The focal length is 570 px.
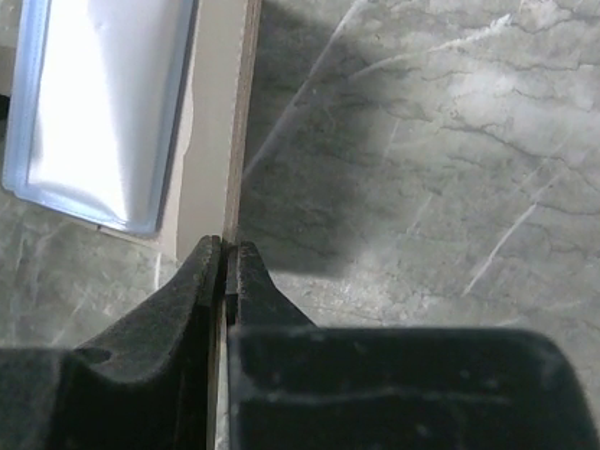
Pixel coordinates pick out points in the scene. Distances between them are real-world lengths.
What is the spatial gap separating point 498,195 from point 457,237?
0.053ft

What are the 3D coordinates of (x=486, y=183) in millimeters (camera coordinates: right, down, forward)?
(51, -11, 159)

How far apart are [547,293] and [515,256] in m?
0.012

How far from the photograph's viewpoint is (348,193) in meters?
0.178

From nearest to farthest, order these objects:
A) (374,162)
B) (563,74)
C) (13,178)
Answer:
(563,74), (374,162), (13,178)

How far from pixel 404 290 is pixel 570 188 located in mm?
53

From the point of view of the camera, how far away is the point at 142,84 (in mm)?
183

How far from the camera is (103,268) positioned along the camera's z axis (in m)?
0.232

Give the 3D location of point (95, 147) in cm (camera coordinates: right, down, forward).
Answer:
(-7.1, -2.7, 19.1)

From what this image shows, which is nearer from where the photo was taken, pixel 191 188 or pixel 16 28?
pixel 191 188

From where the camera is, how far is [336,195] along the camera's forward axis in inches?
7.08

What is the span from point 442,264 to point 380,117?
0.046 m

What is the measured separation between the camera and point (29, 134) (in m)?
0.199

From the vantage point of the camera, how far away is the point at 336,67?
0.174 m

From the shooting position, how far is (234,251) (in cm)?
13.6

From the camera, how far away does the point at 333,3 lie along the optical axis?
172 mm

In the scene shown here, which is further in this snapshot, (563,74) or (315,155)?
(315,155)

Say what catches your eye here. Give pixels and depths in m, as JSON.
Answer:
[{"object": "light blue sleeves", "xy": [104, 85], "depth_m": 0.183}]
